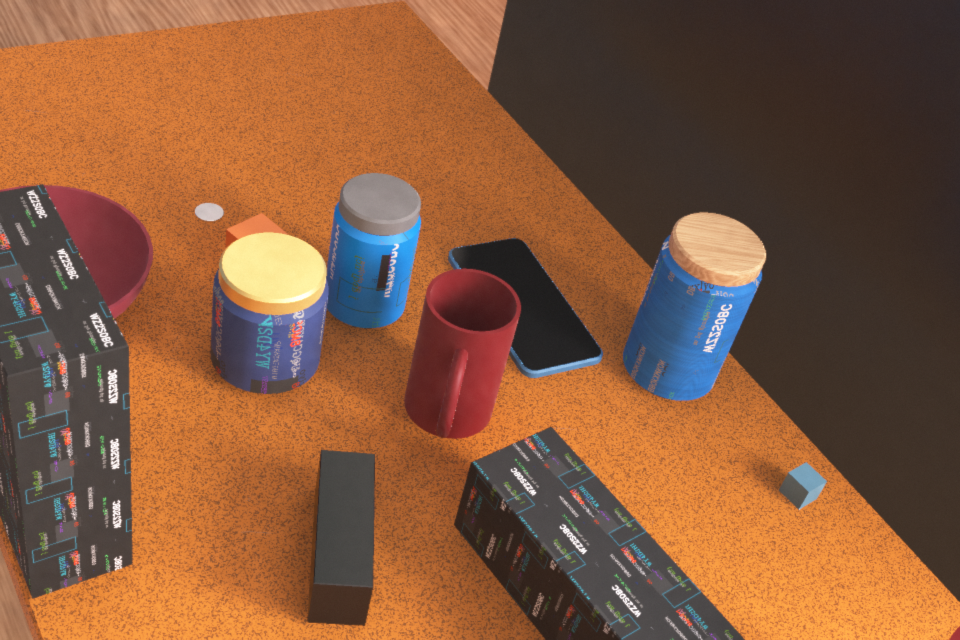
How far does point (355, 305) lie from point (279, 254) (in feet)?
0.314

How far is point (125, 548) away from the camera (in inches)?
29.59

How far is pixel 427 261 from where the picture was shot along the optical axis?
103.7 centimetres

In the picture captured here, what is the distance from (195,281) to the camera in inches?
38.05

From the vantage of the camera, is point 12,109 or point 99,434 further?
point 12,109

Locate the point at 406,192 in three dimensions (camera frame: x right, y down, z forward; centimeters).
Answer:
(-5.6, -9.7, 91.7)

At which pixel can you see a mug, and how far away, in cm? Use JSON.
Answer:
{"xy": [461, 352], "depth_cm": 82.7}

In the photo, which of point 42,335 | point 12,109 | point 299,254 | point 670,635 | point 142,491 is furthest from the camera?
point 12,109

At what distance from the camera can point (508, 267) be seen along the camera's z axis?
1.038 metres

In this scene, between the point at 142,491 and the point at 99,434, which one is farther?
the point at 142,491

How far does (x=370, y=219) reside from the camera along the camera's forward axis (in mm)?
887

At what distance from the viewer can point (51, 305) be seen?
647 millimetres

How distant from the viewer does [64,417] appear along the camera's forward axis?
2.121ft

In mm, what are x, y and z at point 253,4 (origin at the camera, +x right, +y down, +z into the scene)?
(-539, -751, 2879)

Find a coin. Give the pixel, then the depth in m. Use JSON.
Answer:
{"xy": [209, 212], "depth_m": 1.028}

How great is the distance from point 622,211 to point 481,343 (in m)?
0.568

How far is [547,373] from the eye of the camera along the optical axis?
95.8cm

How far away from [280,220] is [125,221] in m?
0.146

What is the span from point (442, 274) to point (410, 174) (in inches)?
11.20
